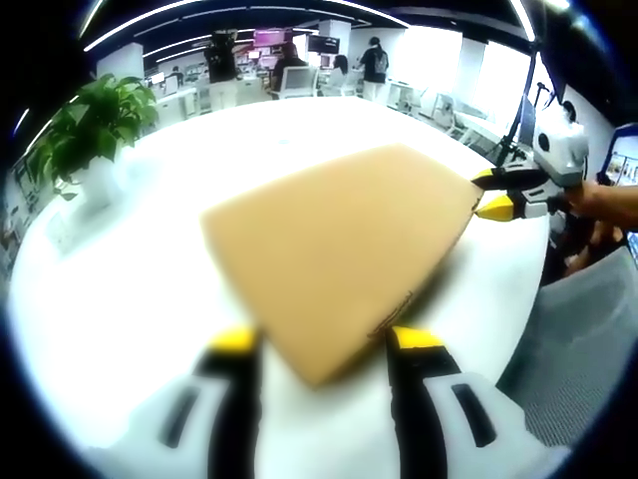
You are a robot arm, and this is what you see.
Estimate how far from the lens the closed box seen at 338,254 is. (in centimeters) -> Approx. 13.2 cm
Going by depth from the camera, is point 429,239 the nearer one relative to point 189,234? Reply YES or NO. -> YES
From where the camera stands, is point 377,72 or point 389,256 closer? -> Point 389,256
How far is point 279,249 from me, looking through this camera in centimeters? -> Approx. 13.0 cm
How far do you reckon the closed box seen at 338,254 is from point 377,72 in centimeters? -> Approx. 380.1 cm
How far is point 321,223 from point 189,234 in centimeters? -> Approx. 22.0 cm
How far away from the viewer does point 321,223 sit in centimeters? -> Approx. 14.9 cm
